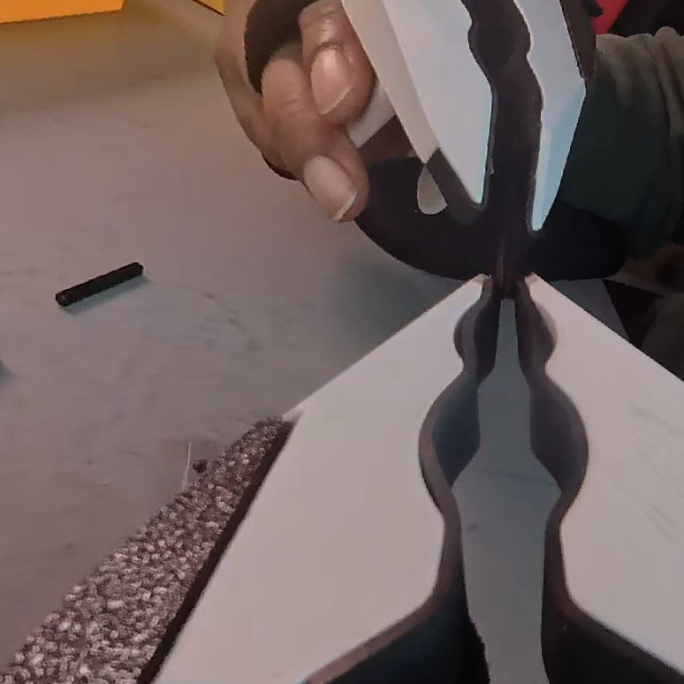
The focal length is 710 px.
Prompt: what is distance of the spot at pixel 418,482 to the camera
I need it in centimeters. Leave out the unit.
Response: 8.6

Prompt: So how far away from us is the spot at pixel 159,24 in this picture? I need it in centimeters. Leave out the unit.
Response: 42.6

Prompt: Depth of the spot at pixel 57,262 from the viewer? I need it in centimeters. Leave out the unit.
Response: 26.9

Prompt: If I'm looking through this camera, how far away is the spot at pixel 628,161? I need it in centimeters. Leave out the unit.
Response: 37.9

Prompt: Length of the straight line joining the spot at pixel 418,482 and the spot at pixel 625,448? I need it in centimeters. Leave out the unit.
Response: 2.7

